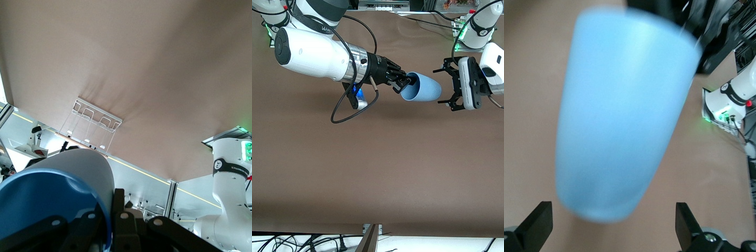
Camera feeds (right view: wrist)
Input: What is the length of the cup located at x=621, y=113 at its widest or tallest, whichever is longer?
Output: 20.9 centimetres
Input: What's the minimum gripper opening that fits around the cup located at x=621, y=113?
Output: 10.7 centimetres
